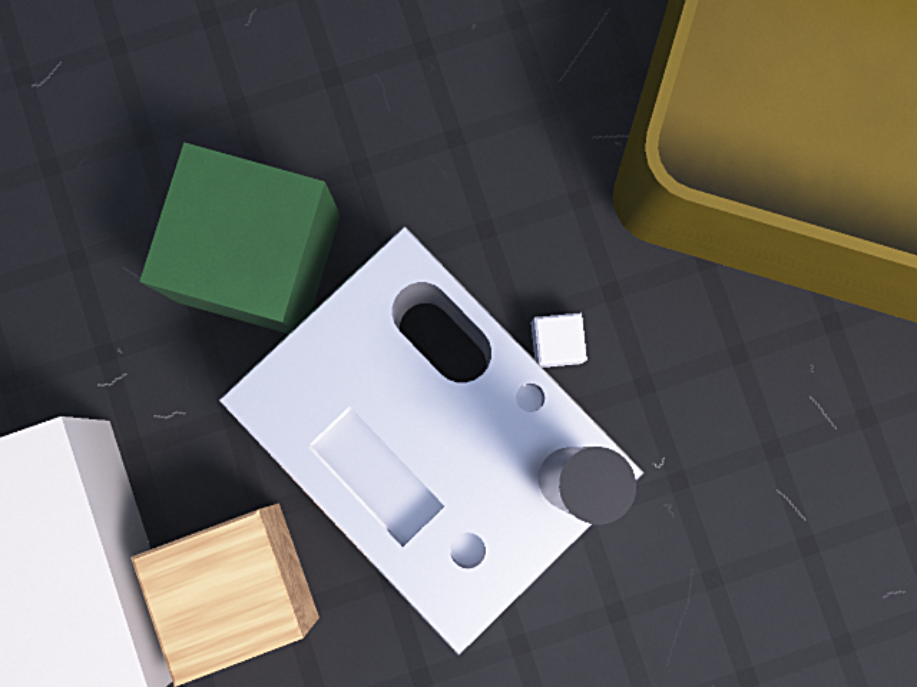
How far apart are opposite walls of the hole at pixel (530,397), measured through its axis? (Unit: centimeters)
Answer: 1.0
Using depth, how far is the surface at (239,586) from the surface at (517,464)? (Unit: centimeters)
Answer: 10.4
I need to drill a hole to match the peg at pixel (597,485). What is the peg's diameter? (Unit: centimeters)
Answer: 2.2
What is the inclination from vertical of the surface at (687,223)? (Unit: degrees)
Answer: 0
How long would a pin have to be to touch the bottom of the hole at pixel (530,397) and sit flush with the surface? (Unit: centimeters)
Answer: 1.0
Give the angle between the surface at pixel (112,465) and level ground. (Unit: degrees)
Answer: 90
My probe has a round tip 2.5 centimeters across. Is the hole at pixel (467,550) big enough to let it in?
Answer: No
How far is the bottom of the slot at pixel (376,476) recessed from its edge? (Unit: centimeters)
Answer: 1.1
